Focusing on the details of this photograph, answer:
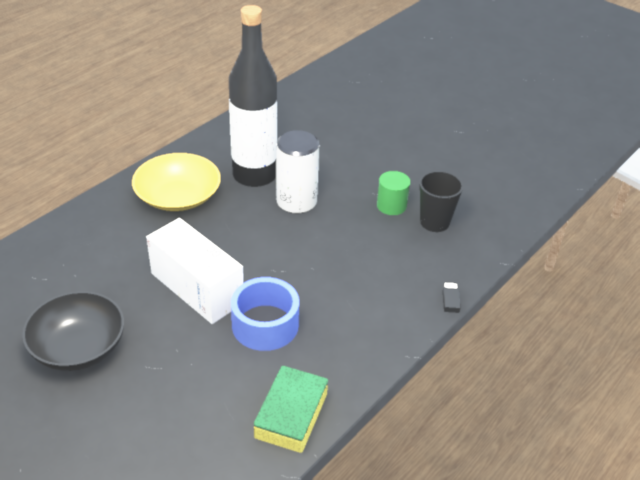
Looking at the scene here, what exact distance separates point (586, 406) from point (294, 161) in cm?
131.3

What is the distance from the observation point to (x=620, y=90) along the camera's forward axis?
166.7 cm

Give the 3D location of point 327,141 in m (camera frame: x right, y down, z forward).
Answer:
(0.013, -0.177, 1.504)

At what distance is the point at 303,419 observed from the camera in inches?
40.21

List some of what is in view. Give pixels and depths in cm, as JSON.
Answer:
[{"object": "can", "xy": [297, 171], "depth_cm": 129.2}, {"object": "sponge", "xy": [291, 409], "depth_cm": 103.2}]

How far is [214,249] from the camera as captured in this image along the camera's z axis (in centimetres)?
117.5

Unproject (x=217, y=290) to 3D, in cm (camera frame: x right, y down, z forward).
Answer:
(-13.9, 6.9, 113.9)

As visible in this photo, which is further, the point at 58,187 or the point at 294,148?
the point at 58,187

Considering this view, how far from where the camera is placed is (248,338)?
1.129 meters

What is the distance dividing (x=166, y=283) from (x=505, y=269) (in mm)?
509

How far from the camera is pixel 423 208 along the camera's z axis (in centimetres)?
131.0

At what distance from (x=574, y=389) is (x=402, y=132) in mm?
1073

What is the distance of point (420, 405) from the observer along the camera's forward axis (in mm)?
2191

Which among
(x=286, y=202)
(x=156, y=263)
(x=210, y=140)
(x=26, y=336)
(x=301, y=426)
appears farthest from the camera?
(x=210, y=140)

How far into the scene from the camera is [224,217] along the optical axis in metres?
1.341

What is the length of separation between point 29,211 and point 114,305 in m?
1.711

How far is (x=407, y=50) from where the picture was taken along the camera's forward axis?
5.760 ft

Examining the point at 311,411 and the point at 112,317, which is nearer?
the point at 311,411
